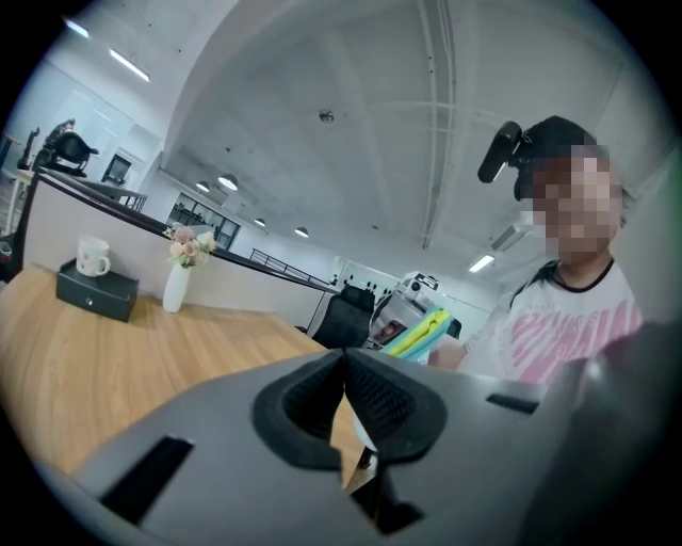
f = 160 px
(1) How far into the scene is the surface at (428, 233), counting from the camera? Round it. Reply in plain English.
Solution: The distance between the lens and the surface at (428, 233) is 3.9m.
(2) Estimate depth: the surface at (408, 207). Round it. Reply in plain English.
Solution: The range from the camera to the surface at (408, 207) is 3.5m.
(3) how far away is the surface at (383, 235) from the camera in this shot
Round it. Reply in plain English.
Solution: From where the picture was taken, the surface at (383, 235) is about 5.0m away.
